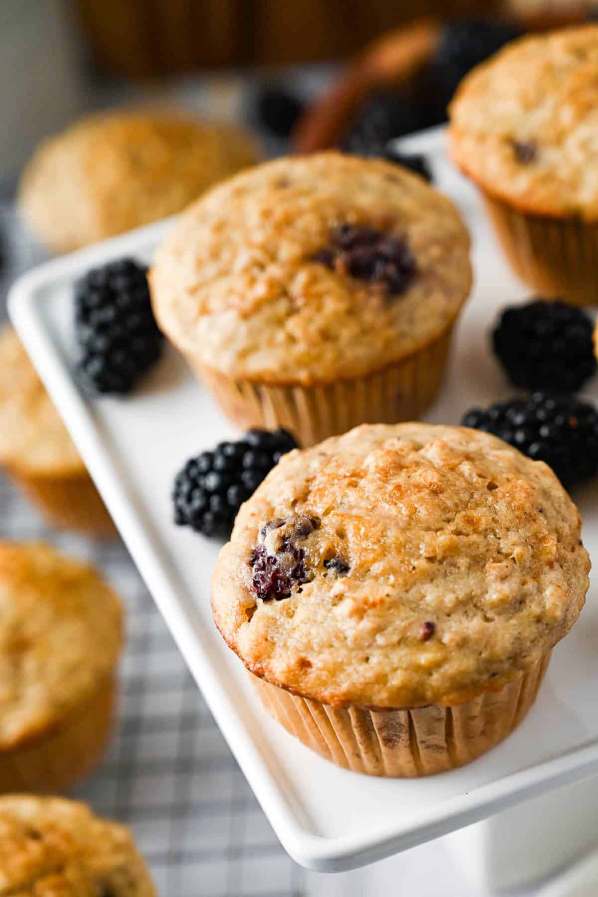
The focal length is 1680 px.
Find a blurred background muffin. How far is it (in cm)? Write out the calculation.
Position in the image: (124, 174)
Edges: (19, 206), (246, 134)
Size in pixels = sqrt((246 - 19)**2 + (206 - 134)**2) = 238 px
True size ~ 8.1 cm
Distance from the camera = focal length * true size / size in pixels = 1680 * 8.1 / 238 = 57.2 cm
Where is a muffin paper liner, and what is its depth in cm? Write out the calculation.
Position in the image: (405, 727)
Edges: (287, 730), (523, 717)
Size in pixels = sqrt((523 - 287)**2 + (730 - 717)**2) = 236 px
True size ~ 4.4 cm
Distance from the camera = focal length * true size / size in pixels = 1680 * 4.4 / 236 = 31.3 cm
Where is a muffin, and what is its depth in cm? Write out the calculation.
Position in the image: (402, 593)
Edges: (252, 673), (569, 502)
Size in pixels = sqrt((569 - 252)**2 + (673 - 502)**2) = 360 px
True size ~ 6.7 cm
Distance from the camera = focal length * true size / size in pixels = 1680 * 6.7 / 360 = 31.3 cm
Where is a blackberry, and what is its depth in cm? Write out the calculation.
Position in the image: (115, 327)
Edges: (114, 262), (115, 391)
Size in pixels = sqrt((115 - 114)**2 + (391 - 262)**2) = 129 px
True size ~ 3.0 cm
Distance from the camera = focal length * true size / size in pixels = 1680 * 3.0 / 129 = 39.1 cm
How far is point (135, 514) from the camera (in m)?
0.358
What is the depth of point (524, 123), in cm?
38.2
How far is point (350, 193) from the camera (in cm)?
36.9
